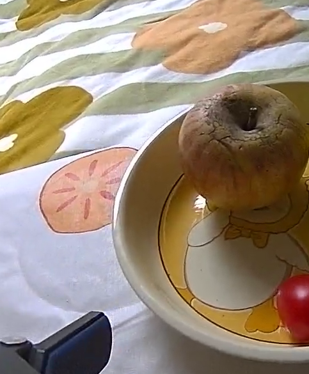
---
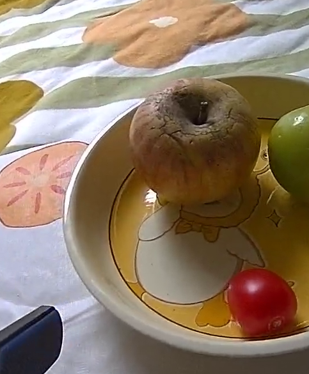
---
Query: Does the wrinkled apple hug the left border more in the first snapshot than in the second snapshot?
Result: No
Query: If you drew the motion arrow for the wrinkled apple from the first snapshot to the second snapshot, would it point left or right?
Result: Left
